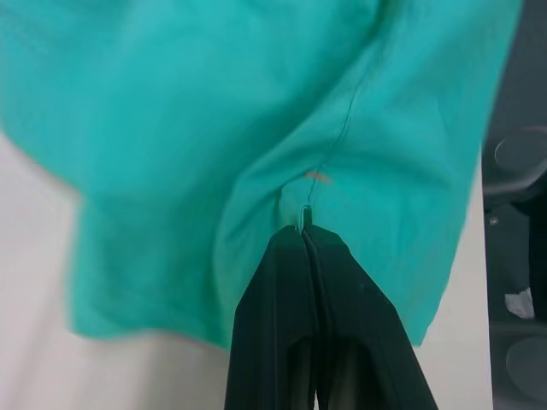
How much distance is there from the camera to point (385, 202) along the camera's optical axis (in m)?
0.126

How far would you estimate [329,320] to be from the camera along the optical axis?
0.060 metres

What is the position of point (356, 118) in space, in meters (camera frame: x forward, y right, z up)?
(0.107, 0.026, 0.028)

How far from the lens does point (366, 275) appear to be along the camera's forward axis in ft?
0.231

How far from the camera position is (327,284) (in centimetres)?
6.6

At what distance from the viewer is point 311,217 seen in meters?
0.108

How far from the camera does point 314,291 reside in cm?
6.7

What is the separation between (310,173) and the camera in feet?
0.374

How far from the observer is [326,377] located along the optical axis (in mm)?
62

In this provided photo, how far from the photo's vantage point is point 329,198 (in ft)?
0.377

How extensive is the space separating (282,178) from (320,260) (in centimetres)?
4.6

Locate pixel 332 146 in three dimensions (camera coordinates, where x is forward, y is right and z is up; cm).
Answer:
(11.1, 1.9, 2.0)

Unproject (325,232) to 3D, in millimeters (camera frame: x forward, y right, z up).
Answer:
(86, 13, -7)

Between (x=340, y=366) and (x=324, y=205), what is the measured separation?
2.40 inches
